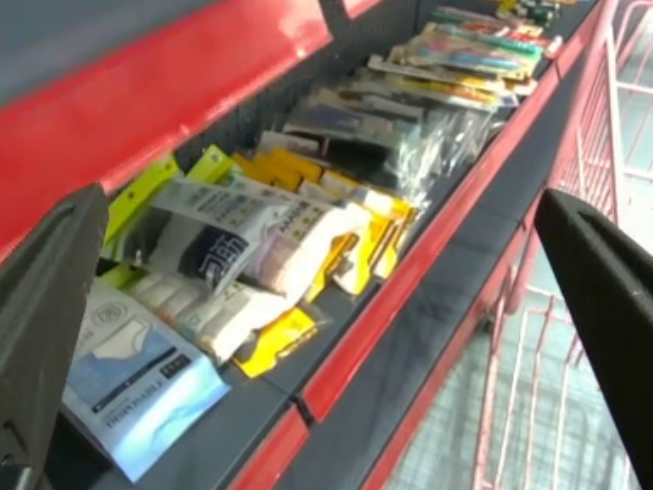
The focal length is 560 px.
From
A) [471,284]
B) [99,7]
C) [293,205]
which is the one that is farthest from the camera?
[471,284]

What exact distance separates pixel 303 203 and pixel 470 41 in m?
0.62

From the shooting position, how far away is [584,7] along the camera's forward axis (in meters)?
1.26

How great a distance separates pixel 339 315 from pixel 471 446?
56.3 cm

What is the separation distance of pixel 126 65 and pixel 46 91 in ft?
0.10

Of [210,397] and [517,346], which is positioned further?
[517,346]

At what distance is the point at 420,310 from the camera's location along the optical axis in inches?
42.80

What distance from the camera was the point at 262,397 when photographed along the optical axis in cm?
54.1

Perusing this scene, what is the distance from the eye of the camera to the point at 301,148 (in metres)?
0.77

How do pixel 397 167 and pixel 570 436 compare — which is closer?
pixel 397 167

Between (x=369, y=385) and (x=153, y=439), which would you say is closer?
(x=153, y=439)

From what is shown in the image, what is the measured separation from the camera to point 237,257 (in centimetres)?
55.9

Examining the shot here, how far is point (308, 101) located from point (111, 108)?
0.71m

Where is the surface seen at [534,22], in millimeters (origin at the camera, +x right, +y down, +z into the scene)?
(428, -458, 1196)

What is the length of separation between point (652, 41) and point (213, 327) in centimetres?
233.4

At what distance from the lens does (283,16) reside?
238 millimetres

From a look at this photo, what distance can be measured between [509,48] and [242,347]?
2.654 ft

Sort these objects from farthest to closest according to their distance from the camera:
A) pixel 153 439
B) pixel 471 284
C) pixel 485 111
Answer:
pixel 471 284
pixel 485 111
pixel 153 439

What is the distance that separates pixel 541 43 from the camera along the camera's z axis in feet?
3.70

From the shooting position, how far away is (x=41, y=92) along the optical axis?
0.16m

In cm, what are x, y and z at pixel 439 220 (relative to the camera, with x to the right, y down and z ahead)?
(14.4, -3.2, 73.8)

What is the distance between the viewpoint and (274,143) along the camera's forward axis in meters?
0.79

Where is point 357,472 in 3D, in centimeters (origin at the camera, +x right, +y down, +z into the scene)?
(4.7, 34.4, 88.0)
